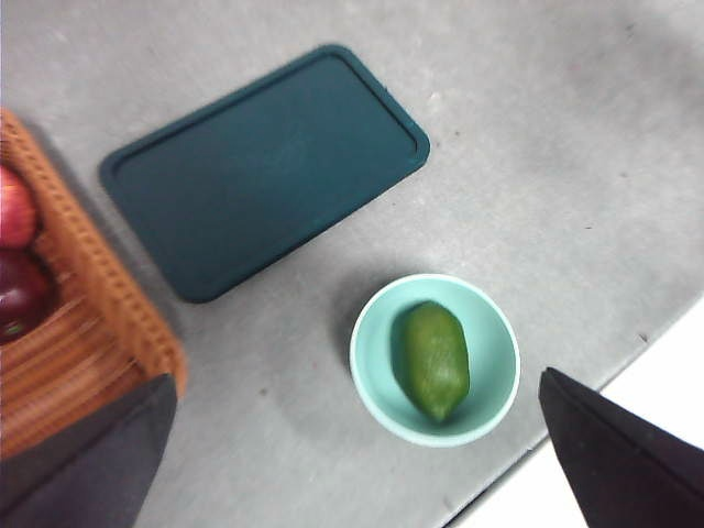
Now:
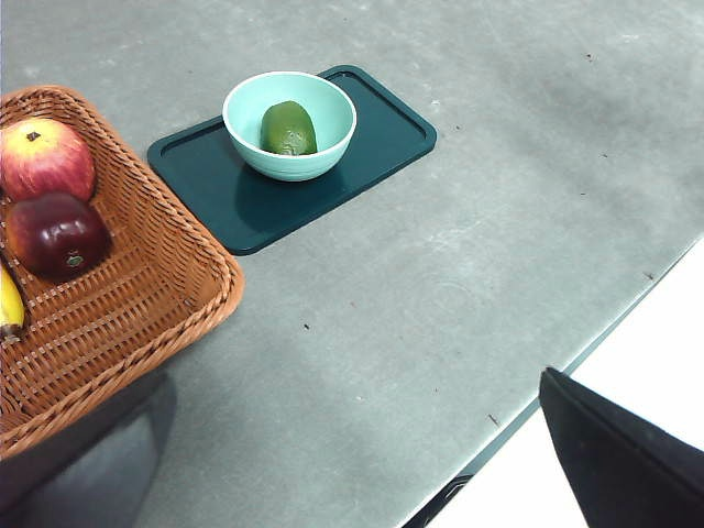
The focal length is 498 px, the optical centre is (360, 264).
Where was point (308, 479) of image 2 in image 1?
out of view
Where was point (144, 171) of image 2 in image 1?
[81, 225]
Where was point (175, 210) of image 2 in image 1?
[113, 281]
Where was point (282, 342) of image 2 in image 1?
[235, 412]
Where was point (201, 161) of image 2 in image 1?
[159, 179]
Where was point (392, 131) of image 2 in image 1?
[379, 139]
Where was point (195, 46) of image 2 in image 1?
[158, 13]
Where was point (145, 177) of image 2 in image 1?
[81, 235]
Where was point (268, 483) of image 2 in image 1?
out of view
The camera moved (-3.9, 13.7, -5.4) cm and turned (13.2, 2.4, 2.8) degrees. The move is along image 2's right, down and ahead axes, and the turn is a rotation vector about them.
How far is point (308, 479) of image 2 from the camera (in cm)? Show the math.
Same point in image 1: out of view, so can't triangulate
Estimated depth ≈ 33.5 cm
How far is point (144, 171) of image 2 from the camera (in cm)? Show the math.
Same point in image 1: (81, 225)
Lens distortion: small
Corrected for the turn = (81, 225) rotated by (-13.2, -2.4, -2.8) degrees = (51, 356)
Parallax in y = 356 - 171 = 185 px
Pixels from centre = 356 - 264 = 92 px
Depth = (focal length * move down - pixels from centre * move ahead) / parallax = (498 * 13.7 - 92 * (-5.4)) / 185 = (6822.6 - (-496.8)) / 185 = 7319.4 / 185 = 39.6 cm
